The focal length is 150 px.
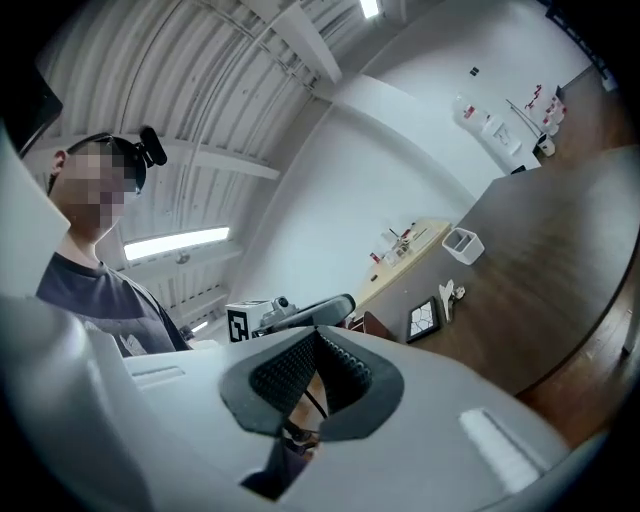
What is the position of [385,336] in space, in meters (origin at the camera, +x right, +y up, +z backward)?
(0.248, -0.311, -0.497)

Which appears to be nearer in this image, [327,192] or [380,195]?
[380,195]

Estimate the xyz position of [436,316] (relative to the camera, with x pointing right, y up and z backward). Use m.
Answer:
(0.337, -0.182, -0.351)

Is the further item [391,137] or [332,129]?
[332,129]

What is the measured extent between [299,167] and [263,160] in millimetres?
573

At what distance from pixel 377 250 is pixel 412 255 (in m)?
0.901

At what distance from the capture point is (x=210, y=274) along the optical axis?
2915 mm

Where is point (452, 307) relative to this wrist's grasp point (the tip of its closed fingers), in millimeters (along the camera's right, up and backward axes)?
(383, -100, -224)

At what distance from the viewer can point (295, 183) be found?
210.8 centimetres

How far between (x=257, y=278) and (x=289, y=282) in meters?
0.799

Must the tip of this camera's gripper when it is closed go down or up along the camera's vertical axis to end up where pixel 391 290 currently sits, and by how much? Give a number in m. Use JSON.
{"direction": "down", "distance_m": 0.169}

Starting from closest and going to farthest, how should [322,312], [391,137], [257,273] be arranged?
[322,312]
[391,137]
[257,273]

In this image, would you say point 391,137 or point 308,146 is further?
point 308,146

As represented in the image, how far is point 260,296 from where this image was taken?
3049 millimetres

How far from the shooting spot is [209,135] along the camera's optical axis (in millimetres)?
1144

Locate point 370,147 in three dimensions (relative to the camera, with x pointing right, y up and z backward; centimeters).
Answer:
(63.9, 131.9, -160.5)

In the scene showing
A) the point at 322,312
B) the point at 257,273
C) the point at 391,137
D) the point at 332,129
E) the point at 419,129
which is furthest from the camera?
the point at 257,273

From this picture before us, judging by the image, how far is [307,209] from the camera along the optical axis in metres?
2.145

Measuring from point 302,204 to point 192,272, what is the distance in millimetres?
2443

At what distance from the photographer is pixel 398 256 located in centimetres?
112.0

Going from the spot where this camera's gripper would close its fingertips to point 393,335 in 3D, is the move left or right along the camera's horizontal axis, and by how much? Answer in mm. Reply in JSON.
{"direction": "right", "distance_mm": 275}

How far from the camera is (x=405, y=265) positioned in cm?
94.0

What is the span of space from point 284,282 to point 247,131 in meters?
2.371

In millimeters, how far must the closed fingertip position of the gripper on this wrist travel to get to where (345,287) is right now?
2195

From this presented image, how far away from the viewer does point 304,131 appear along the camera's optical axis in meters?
1.780

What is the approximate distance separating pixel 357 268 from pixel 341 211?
816mm

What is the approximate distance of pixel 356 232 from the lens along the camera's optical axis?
195.5 centimetres
